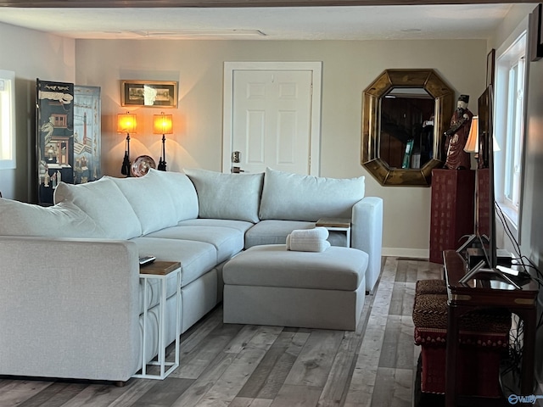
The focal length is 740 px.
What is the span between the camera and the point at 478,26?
6.87 m

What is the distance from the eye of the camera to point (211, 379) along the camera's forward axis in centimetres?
364

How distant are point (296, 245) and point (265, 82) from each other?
3571 millimetres

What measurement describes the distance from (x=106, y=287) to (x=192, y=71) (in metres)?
5.18

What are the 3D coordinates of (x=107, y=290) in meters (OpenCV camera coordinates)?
(-0.76, 0.40, 3.44)

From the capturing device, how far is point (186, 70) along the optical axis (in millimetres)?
8289

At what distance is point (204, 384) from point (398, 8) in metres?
3.62

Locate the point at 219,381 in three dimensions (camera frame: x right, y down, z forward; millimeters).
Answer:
(-254, 868, 3607)

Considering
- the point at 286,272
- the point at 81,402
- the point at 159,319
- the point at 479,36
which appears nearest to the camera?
the point at 81,402

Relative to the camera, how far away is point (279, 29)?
286 inches

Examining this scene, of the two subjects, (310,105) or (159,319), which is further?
(310,105)

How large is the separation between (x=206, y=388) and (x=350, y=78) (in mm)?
5137

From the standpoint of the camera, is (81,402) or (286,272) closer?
(81,402)

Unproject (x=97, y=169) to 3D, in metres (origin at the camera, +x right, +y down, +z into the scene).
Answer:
(-1.90, -0.38, 8.14)

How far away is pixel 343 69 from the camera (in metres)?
7.99

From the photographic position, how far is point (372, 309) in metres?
5.27

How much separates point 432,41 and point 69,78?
13.3 ft

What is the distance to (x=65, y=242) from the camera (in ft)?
11.3

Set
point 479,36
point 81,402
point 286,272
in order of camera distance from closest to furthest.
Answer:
point 81,402 → point 286,272 → point 479,36

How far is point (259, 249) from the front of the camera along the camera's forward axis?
5121 mm

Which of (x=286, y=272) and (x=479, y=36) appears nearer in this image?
(x=286, y=272)

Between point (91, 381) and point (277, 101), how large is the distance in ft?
16.7

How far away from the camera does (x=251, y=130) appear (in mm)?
8242
